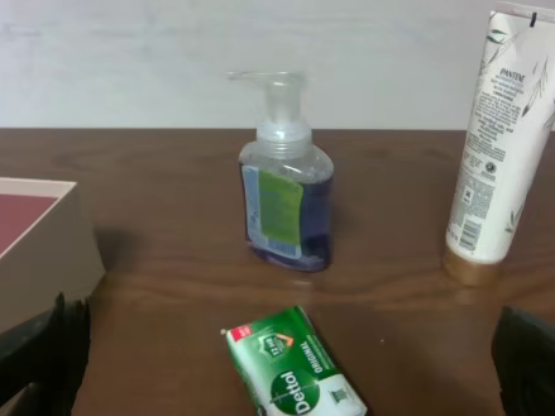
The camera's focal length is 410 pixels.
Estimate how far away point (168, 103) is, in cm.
60.6
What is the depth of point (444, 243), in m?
0.384
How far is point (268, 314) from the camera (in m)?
0.314
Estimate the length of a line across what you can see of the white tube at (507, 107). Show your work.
True size ≈ 20.4 cm
Edge pixels: (448, 270), (545, 8)
Size in the image = sqrt((545 - 448)^2 + (270 - 8)^2) = 279 px
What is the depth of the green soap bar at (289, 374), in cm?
24.0
